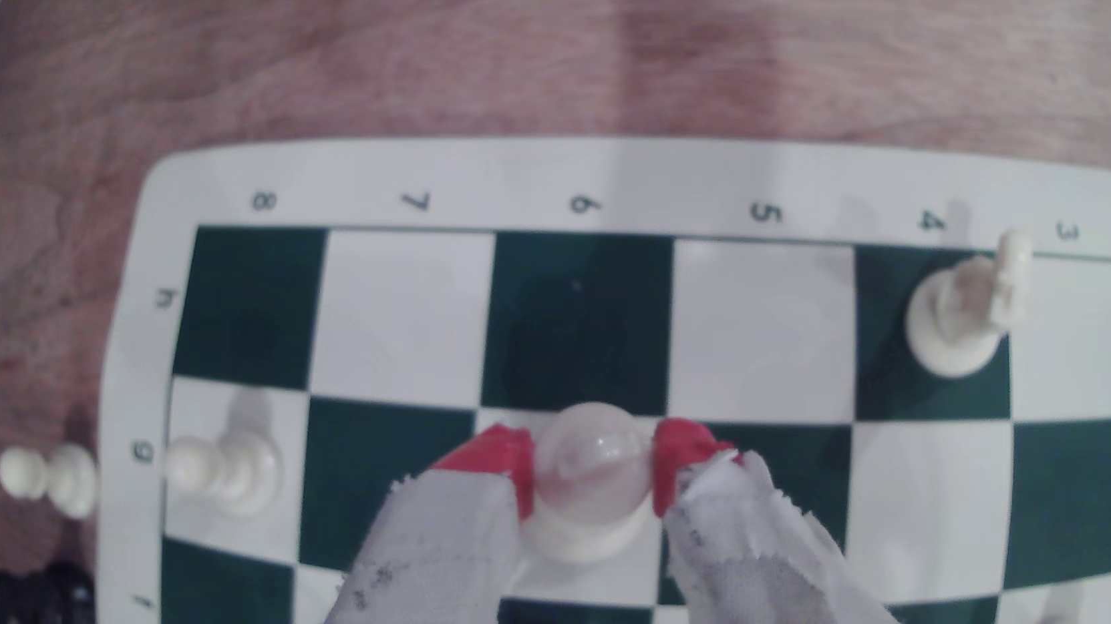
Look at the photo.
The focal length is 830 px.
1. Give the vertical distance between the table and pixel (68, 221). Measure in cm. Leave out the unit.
0.0
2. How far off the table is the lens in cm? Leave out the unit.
16.0
